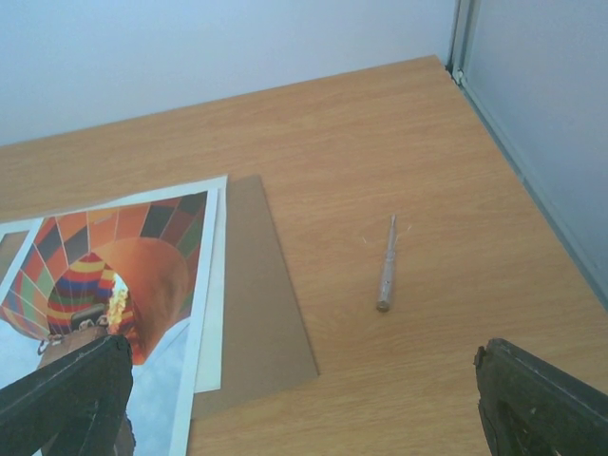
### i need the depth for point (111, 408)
0.086 m.

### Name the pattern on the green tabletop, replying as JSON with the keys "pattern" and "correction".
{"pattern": "wood grain", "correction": "The tabletop is brown, not green."}

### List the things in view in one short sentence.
A hot air balloon picture, white paper, a brown board and a slim metallic tool lie on a wooden surface beside pale panels, with two dark gripper fingers in front.

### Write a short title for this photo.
Balloon Print and Slim Tool on a Table

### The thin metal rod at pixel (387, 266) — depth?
0.419 m.

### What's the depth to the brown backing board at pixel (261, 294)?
0.426 m.

